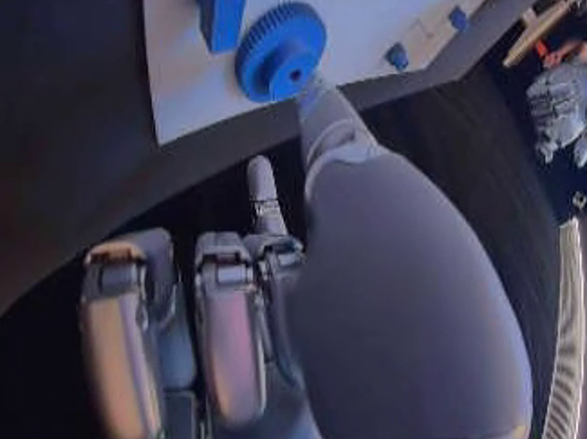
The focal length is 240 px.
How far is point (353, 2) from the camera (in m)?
0.142
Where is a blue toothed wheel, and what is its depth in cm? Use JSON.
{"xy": [277, 56], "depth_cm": 12.1}
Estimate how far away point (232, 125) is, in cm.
18.7
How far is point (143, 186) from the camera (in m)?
0.157
